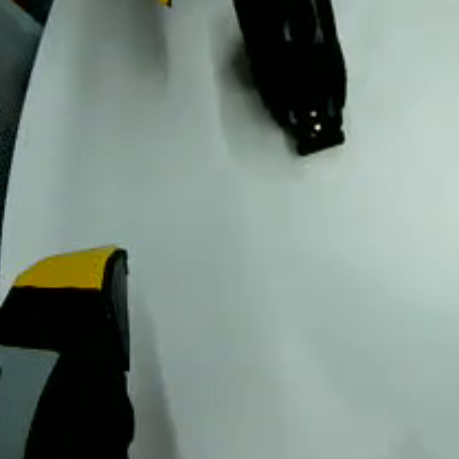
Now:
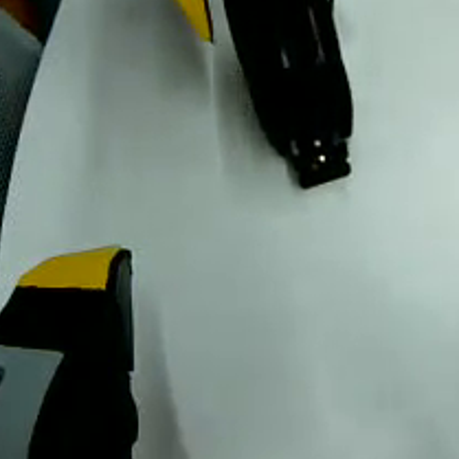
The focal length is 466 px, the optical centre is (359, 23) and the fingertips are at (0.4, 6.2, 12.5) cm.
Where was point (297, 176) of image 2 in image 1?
[295, 144]
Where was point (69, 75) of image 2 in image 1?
[69, 55]
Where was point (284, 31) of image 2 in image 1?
[285, 7]
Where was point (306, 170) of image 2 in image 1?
[304, 137]
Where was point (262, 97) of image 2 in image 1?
[261, 68]
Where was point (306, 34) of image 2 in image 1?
[306, 11]
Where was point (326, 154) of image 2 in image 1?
[321, 124]
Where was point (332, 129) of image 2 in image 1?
[326, 98]
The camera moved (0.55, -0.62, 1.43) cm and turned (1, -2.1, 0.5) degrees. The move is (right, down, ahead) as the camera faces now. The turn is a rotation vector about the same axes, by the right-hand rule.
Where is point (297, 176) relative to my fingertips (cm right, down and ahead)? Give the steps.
Match in image 1: (295, 144)
Lens distortion: too large to triangulate
Depth by eye ~ 20.5 cm
Right of the camera ~ -2.8 cm
Down from the camera ~ 7.1 cm
Offset = (right, down, depth) - fingertips = (-2.8, 7.1, 20.5) - (0.4, 6.2, 12.5) = (-3.2, 0.9, 8.0) cm
Between the fingers? no
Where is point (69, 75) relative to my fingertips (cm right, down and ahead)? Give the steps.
Match in image 1: (69, 55)
Lens distortion: large, but it mostly cancels out here
With the camera's turn undone = (69, 55) rotated by (-1, 2.1, -0.5) degrees = (92, 65)
Parallax in x = 92 - 69 = 23 px
Pixels from centre = 92 - 359 = -267 px
Depth = (focal length * move right - pixels from centre * move ahead) / parallax = (466 * 0.55 - (-267) * 1.43) / 23 = (256.3 - (-381.81)) / 23 = 638.11 / 23 = 27.7 cm
Right of the camera ~ -20.2 cm
Down from the camera ~ 3.6 cm
Offset = (right, down, depth) - fingertips = (-20.2, 3.6, 27.7) - (0.4, 6.2, 12.5) = (-20.6, -2.6, 15.2) cm
Between the fingers? no
